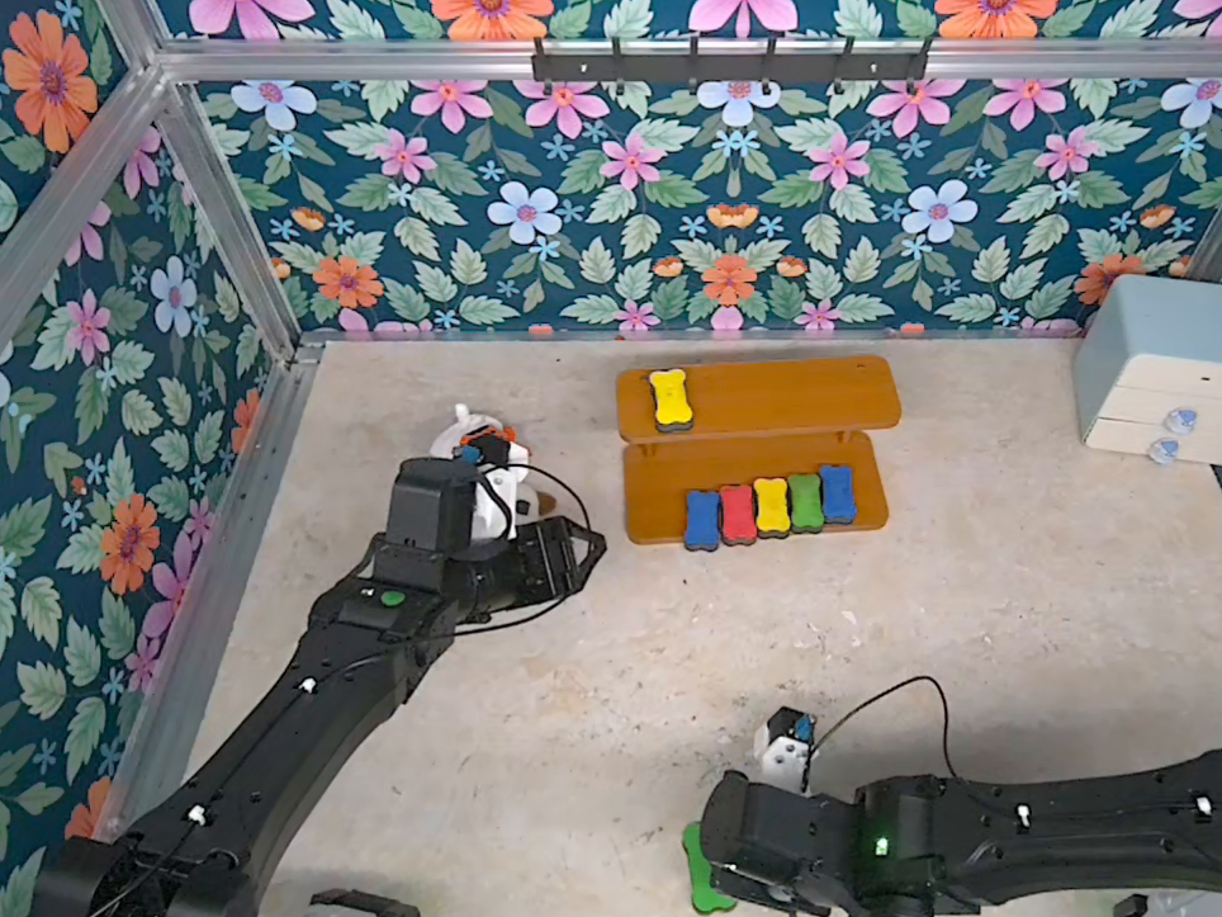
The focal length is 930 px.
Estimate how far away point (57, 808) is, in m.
0.840
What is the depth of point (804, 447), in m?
1.098
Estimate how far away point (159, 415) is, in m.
1.012
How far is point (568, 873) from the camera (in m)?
0.820
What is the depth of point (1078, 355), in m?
1.185
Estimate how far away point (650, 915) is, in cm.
79.8
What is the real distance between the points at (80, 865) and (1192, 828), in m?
0.528
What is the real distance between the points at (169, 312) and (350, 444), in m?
0.244
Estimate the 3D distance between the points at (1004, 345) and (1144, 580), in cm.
36.8
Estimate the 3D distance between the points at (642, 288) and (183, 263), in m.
0.538
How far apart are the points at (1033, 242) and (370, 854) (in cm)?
99.8
